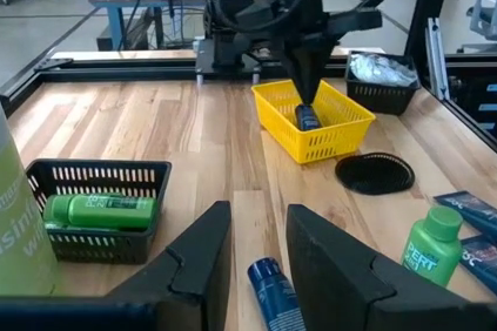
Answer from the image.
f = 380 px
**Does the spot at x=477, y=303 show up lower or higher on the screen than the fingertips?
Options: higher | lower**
lower

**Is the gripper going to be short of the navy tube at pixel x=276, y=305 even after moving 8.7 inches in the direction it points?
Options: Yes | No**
No

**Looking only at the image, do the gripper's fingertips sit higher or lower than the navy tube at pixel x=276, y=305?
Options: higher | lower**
higher

